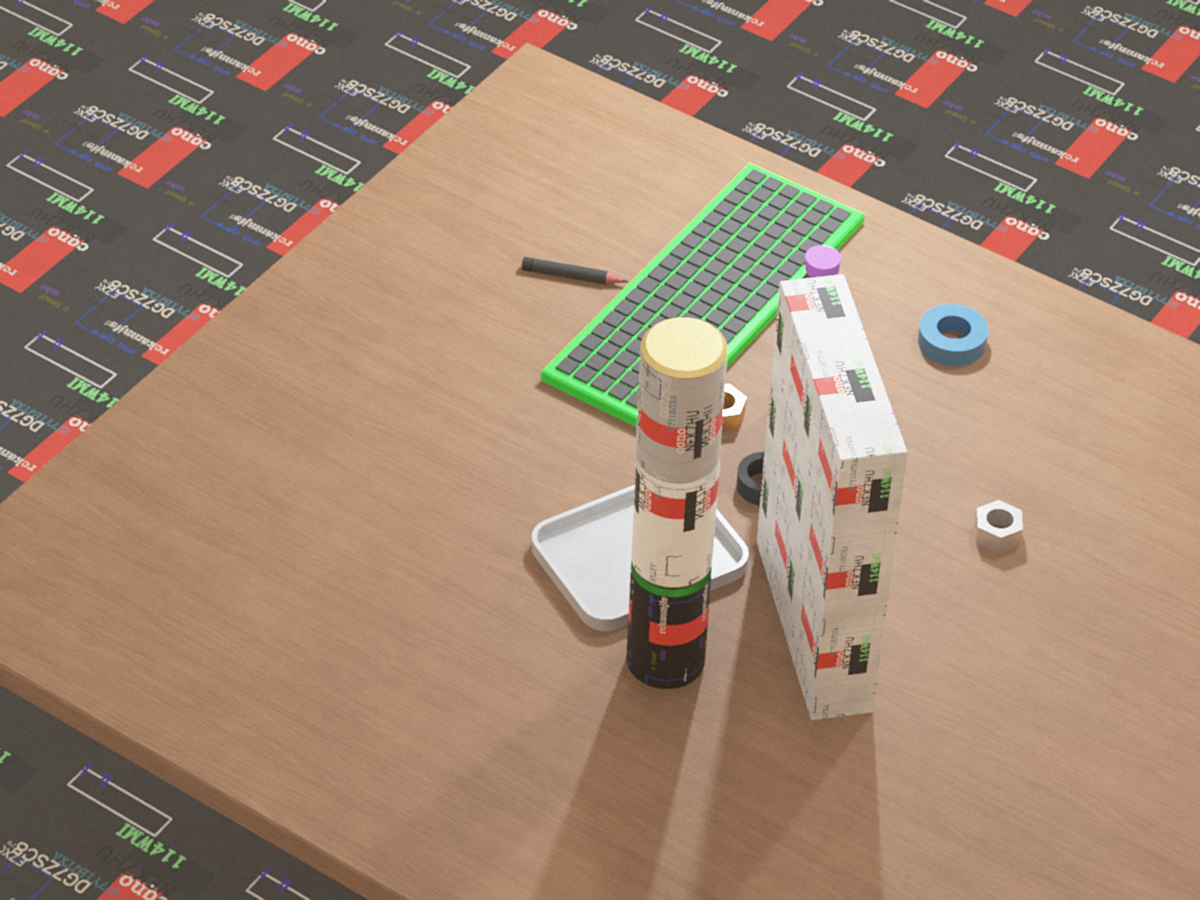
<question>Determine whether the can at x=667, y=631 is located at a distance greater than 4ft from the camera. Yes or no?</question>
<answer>Yes.</answer>
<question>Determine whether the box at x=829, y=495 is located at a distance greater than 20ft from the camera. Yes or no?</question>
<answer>No.</answer>
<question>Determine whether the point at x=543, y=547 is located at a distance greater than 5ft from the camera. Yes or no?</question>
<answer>Yes.</answer>
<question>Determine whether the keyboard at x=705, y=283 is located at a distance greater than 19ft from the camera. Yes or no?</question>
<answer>No.</answer>
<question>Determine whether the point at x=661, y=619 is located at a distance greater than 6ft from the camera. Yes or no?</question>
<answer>Yes.</answer>
